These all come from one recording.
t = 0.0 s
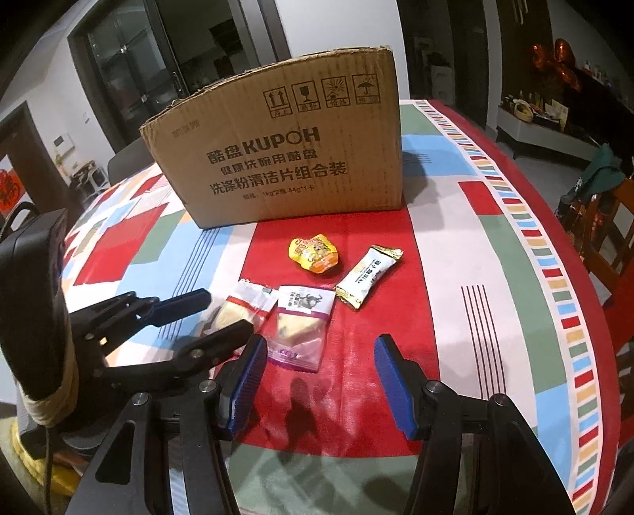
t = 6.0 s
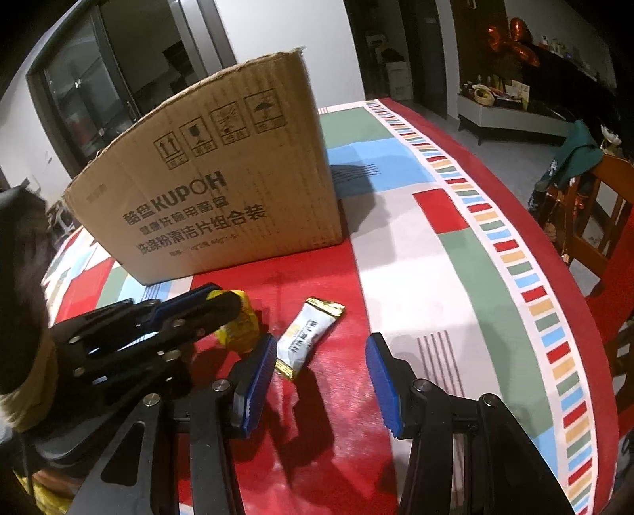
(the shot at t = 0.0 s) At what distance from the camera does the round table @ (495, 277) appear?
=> approximately 15.7 cm
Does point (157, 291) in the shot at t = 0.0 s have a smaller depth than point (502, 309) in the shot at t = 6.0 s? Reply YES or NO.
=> NO
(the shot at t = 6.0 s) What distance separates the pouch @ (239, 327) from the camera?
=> approximately 14.8 cm
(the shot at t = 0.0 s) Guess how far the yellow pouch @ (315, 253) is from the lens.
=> approximately 18.6 cm
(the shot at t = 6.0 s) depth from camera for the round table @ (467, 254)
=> approximately 16.4 cm
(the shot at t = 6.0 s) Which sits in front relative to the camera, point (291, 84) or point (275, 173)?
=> point (291, 84)
